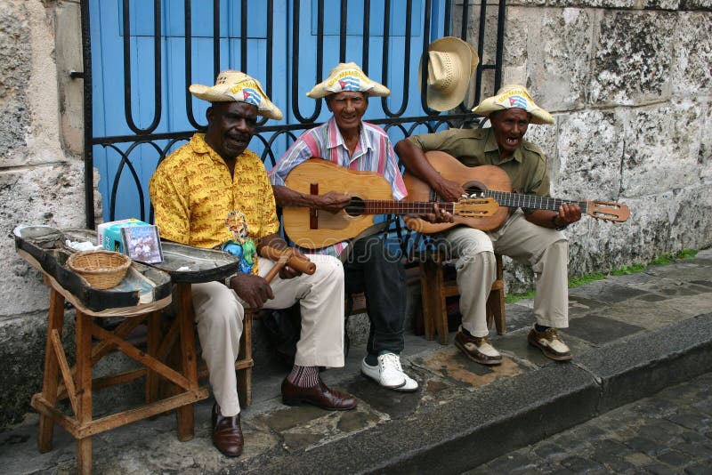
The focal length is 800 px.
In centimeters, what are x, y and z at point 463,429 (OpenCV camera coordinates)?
(46, 82, 343)

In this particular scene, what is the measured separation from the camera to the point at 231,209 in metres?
3.48

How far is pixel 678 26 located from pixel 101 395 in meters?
4.80

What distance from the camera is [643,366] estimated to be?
420cm

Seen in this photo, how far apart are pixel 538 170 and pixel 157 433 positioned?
2416 mm

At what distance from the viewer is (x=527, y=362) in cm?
419

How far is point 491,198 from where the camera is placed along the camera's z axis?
4145 millimetres

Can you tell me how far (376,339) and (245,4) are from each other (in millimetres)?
1723

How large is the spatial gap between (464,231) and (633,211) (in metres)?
2.36

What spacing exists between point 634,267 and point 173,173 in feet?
13.2

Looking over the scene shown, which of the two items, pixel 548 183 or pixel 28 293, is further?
pixel 548 183

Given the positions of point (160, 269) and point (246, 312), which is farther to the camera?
point (246, 312)

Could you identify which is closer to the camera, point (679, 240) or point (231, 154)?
point (231, 154)

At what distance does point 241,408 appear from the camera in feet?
11.7

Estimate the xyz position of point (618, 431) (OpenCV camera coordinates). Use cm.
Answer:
(126, 93, 384)

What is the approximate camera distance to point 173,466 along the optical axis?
3039 millimetres

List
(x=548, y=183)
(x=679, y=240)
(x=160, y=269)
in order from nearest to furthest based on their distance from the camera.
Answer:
(x=160, y=269), (x=548, y=183), (x=679, y=240)

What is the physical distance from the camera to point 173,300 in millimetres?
3316

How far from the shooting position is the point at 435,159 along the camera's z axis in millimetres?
4309

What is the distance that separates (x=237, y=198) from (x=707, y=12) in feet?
14.3

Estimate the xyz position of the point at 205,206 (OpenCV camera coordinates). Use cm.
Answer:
(-64, -13, 337)

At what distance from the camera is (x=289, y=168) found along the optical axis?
3.91m

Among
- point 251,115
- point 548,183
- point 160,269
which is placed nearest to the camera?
point 160,269
